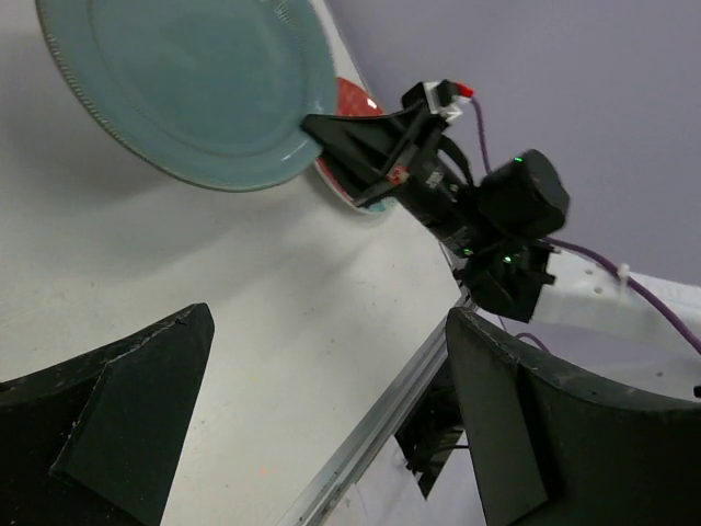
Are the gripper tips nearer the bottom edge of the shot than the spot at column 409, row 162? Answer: Yes.
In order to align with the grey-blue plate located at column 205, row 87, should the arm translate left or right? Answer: Left, as far as I can tell.
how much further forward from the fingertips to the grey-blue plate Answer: 20.5 centimetres or so.
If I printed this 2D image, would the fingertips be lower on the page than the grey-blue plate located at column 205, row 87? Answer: Yes.
